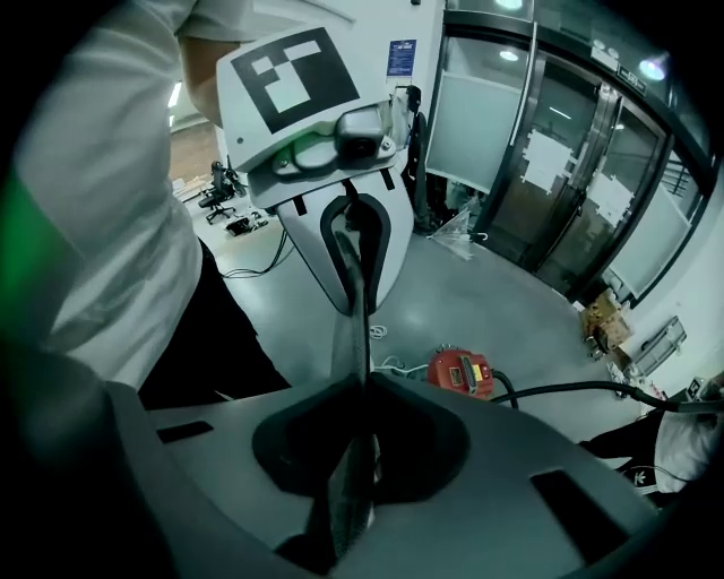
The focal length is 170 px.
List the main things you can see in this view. There are two grippers, a person in a white top, a red device, glass doors, an office chair, a clear umbrella and some cardboard boxes.
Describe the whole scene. A wide fisheye view shows an indoor room with a smooth grey floor and dark-framed glass doors with papers stuck on them. In front, a gripper's jaws meet those of another white gripper bearing a black-and-white marker, with a person in a white top beside it. A red device with cables sits on the floor, and boxes and other items are near the wall.
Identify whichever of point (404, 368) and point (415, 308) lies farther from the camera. point (415, 308)
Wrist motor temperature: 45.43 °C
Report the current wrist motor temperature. 45.43 °C
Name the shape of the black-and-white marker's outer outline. Square
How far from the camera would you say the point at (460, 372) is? approximately 1.7 ft
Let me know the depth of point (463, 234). approximately 5.8 ft
